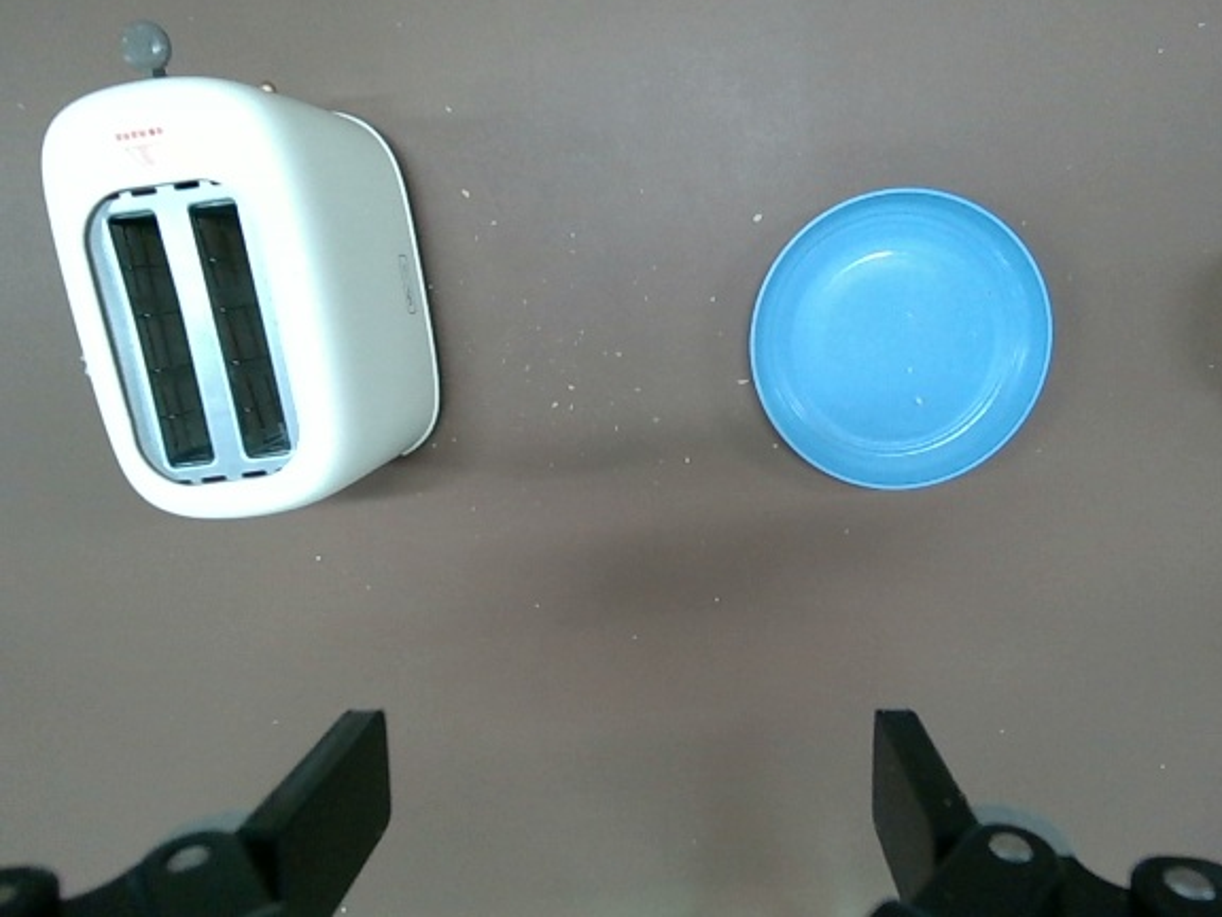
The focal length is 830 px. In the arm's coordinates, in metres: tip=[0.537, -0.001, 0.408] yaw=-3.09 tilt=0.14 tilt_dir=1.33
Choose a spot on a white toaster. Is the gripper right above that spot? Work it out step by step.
White toaster: pixel (234, 228)
Where the gripper would land: (695, 374)
Offset right in the picture ≈ -0.240 m
Offset up in the picture ≈ 0.103 m
Picture right, in the arm's axes = (cos(yaw), sin(yaw)) = (cos(-3.09), sin(-3.09)) = (-0.999, -0.052)
Picture up, in the arm's axes = (-sin(yaw), cos(yaw)) = (0.052, -0.999)
Move = offset right * picture right + offset up * picture up = -0.240 * (-0.999, -0.052) + 0.103 * (0.052, -0.999) = (0.245, -0.090) m
New position = tip + move = (0.537, -0.001) + (0.245, -0.090) = (0.782, -0.091) m
Distance to move = sqrt(0.245^2 + (-0.090)^2) = 0.261 m
Lined up (within 0.02 m)? 0.261 >= 0.02, so no
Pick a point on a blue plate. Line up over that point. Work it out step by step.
Blue plate: pixel (902, 313)
Where the gripper would land: (695, 374)
Offset right in the picture ≈ 0.140 m
Offset up in the picture ≈ 0.041 m
Picture right, in the arm's axes = (cos(yaw), sin(yaw)) = (cos(-3.09), sin(-3.09)) = (-0.999, -0.052)
Picture up, in the arm's axes = (-sin(yaw), cos(yaw)) = (0.052, -0.999)
Move = offset right * picture right + offset up * picture up = 0.140 * (-0.999, -0.052) + 0.041 * (0.052, -0.999) = (-0.138, -0.048) m
New position = tip + move = (0.537, -0.001) + (-0.138, -0.048) = (0.399, -0.049) m
Distance to move = sqrt((-0.138)^2 + (-0.048)^2) = 0.146 m
Lined up already (within 0.02 m)? 0.146 >= 0.02, so no
